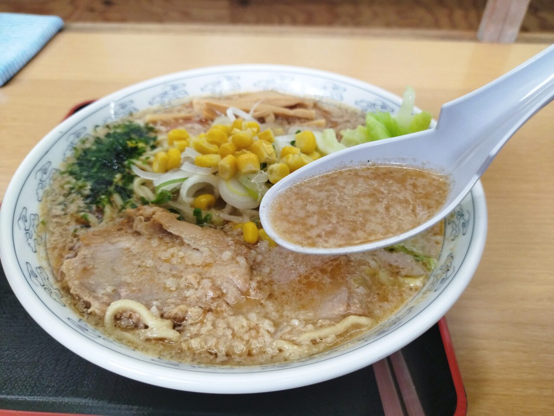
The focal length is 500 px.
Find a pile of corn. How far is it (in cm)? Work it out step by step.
Position in the image: (238, 157)
Opposite edges: (155, 155), (320, 157)
Size in the image = √((320 − 155)² + (157 − 155)²) = 165 px
Real size ≈ 7.9 cm
Depth = focal length × real size / size in the image = 500 × 7.9 / 165 = 23.9 cm
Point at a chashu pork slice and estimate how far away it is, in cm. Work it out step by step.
Position in the image: (156, 264)
Opposite edges: (63, 263), (249, 268)
Size in the image = √((249 − 63)² + (268 − 263)²) = 186 px
Real size ≈ 7.8 cm
Depth = focal length × real size / size in the image = 500 × 7.8 / 186 = 21.0 cm
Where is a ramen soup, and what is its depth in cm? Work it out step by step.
Position in the image: (209, 235)
Opposite edges: (46, 194), (417, 288)
Size in the image = √((417 − 46)² + (288 − 194)²) = 383 px
Real size ≈ 16.8 cm
Depth = focal length × real size / size in the image = 500 × 16.8 / 383 = 21.9 cm
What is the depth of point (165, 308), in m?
0.198
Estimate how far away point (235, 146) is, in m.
0.241
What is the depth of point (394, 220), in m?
0.207
